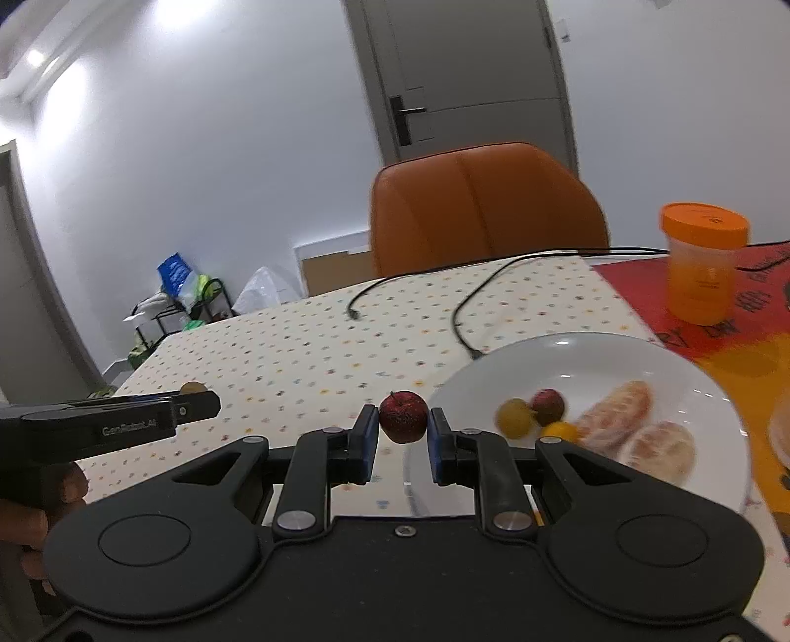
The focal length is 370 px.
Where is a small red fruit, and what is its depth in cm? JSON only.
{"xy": [403, 416], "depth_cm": 13.6}
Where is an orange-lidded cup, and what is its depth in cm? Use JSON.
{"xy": [703, 266], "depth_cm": 25.7}
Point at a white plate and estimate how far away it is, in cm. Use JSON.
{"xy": [642, 356], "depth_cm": 22.7}
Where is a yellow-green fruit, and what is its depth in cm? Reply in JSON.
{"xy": [515, 418], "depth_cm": 22.3}
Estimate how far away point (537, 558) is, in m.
0.046
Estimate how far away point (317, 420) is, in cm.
29.9
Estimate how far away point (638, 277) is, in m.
0.395
